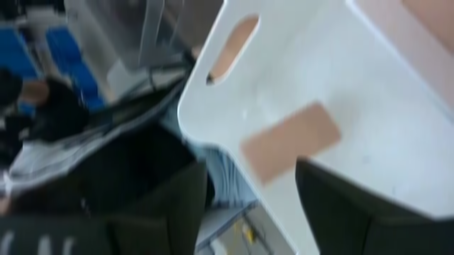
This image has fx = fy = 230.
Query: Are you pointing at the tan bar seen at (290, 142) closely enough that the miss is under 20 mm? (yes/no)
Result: no
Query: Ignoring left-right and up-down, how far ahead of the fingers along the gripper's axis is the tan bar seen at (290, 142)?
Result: around 64 mm
